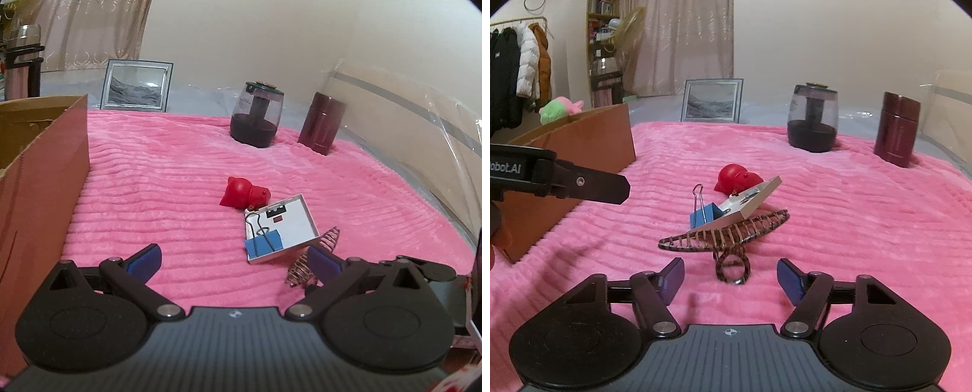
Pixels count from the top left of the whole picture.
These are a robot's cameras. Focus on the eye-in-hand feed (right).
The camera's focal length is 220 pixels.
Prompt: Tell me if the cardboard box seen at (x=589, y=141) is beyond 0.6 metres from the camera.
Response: no

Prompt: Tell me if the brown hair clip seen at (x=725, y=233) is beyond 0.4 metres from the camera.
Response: no

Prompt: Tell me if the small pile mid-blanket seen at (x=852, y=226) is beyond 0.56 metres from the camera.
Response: no

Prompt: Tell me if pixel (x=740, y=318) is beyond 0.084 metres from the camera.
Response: yes

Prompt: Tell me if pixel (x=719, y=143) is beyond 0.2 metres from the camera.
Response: yes

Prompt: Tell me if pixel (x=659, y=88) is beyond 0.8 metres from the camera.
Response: yes

